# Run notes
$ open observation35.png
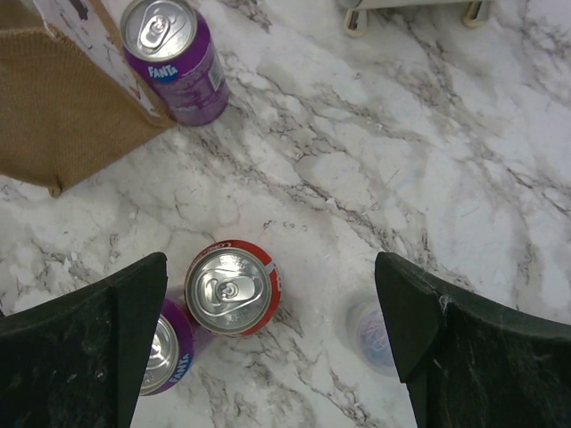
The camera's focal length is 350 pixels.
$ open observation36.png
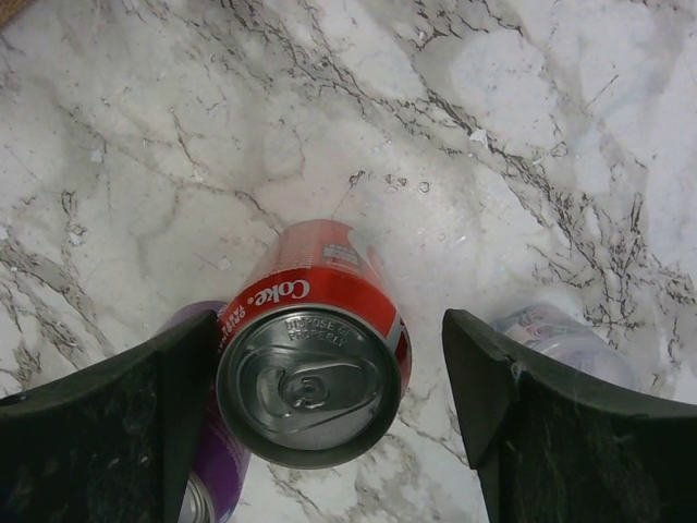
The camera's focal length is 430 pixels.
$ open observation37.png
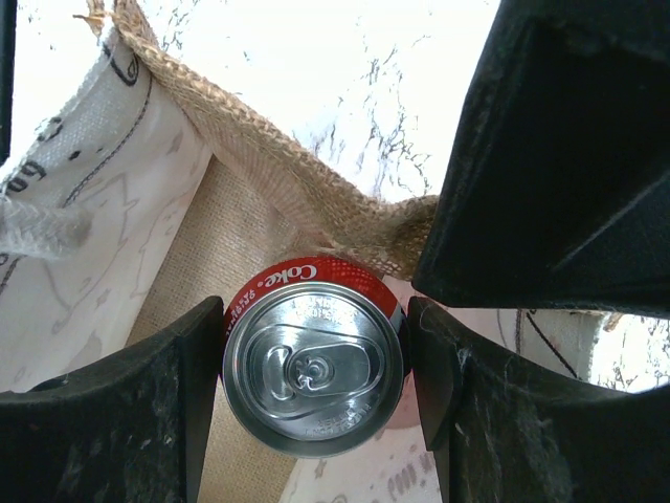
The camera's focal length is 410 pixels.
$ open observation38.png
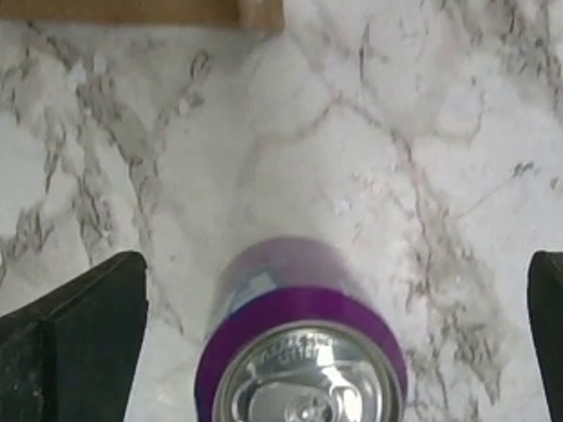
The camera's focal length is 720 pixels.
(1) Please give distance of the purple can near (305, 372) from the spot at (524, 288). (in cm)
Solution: 16.2 centimetres
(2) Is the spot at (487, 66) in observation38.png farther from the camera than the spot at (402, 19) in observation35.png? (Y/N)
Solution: N
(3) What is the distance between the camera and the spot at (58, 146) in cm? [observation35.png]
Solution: 28.4 centimetres
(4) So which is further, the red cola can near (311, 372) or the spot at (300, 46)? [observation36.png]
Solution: the spot at (300, 46)
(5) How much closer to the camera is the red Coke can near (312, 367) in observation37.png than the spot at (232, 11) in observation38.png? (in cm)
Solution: 16.2 centimetres
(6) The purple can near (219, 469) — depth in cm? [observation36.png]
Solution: 13.8 centimetres
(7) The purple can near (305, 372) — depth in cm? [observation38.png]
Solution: 19.9 centimetres
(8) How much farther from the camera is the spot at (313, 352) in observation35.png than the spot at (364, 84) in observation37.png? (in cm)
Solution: 9.8 centimetres
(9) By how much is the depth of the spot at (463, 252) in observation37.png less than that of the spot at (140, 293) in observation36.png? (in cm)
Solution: 15.0 centimetres
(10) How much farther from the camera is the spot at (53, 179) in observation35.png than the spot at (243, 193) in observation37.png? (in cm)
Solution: 9.6 centimetres
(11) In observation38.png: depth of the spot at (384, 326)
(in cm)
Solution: 21.8 centimetres
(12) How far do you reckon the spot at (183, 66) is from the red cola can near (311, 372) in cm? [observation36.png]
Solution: 16.5 centimetres
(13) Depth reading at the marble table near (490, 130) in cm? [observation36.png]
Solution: 21.7 centimetres
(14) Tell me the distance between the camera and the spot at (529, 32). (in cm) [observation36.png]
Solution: 20.5 centimetres
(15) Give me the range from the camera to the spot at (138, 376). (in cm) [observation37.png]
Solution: 8.0 centimetres
